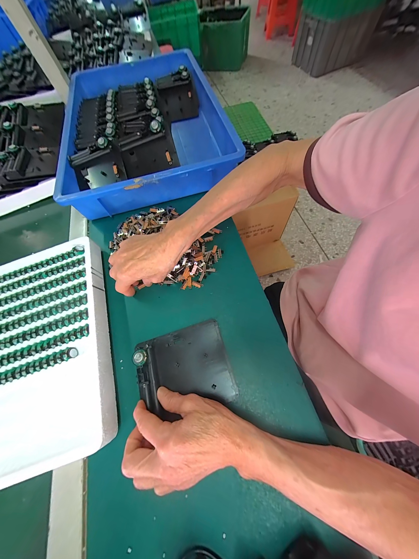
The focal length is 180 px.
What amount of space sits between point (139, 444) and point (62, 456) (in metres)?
0.088

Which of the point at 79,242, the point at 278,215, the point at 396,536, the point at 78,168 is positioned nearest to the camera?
the point at 396,536

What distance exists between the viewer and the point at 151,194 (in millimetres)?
358

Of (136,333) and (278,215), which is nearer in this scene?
(136,333)

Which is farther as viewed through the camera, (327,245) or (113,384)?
(327,245)

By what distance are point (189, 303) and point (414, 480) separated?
314mm

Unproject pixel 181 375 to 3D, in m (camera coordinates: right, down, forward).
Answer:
(-0.039, 0.136, 0.253)

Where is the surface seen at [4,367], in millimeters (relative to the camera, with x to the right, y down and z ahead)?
(-296, 127, 257)

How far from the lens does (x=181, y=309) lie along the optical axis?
294 mm

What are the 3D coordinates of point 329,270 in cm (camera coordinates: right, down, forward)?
(25.4, -1.9, 37.5)

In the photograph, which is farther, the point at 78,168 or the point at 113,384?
the point at 78,168

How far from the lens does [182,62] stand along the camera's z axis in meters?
0.541

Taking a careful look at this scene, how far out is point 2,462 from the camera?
0.729ft

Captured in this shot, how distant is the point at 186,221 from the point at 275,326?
20.1 centimetres

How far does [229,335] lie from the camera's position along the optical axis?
0.901 ft

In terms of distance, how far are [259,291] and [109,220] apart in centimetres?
35.5

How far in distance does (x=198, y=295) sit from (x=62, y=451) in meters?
0.246

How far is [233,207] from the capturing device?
26.1cm

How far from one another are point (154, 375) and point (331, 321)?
278mm

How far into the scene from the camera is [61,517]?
208 millimetres

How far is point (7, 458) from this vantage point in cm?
22.3

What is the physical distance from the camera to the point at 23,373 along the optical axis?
0.821ft

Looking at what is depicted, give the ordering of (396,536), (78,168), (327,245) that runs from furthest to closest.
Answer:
(327,245)
(78,168)
(396,536)
